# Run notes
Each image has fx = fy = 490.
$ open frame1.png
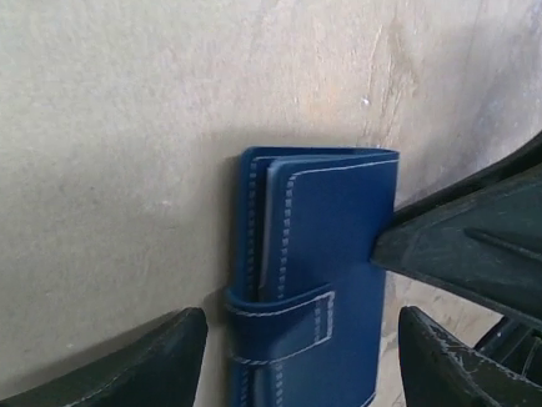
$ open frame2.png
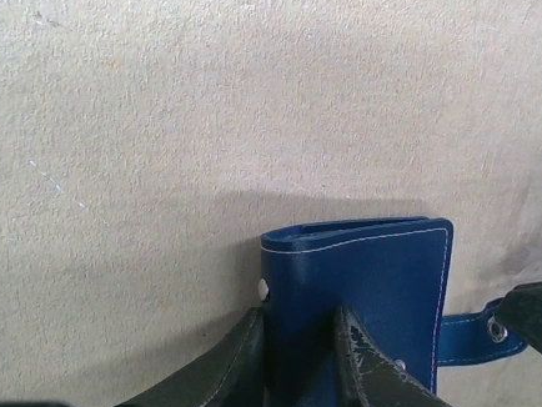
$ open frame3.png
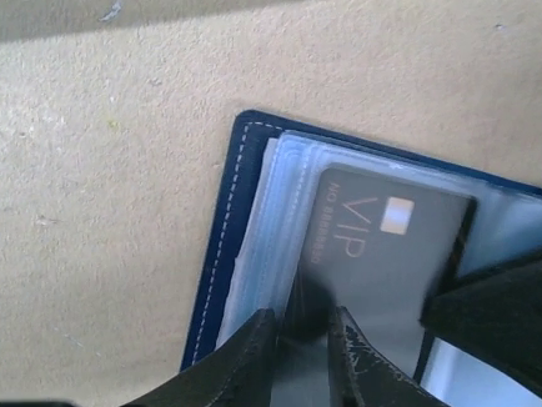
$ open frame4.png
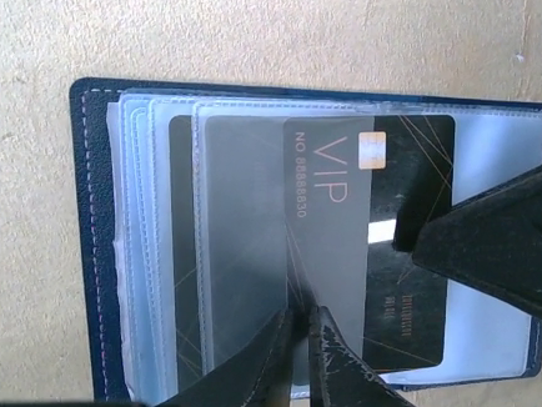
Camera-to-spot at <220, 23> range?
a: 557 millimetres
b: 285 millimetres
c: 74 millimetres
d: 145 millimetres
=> d
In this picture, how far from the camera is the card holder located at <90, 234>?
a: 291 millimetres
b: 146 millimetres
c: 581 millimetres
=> b
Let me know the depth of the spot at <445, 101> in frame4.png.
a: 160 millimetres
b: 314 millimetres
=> a
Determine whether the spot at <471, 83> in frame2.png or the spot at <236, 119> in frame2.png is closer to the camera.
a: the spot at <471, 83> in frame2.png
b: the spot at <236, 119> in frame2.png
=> b
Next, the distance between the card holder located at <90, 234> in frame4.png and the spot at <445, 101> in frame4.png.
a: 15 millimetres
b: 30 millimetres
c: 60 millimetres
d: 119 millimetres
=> d
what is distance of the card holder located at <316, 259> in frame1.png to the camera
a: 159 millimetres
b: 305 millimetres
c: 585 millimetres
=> a
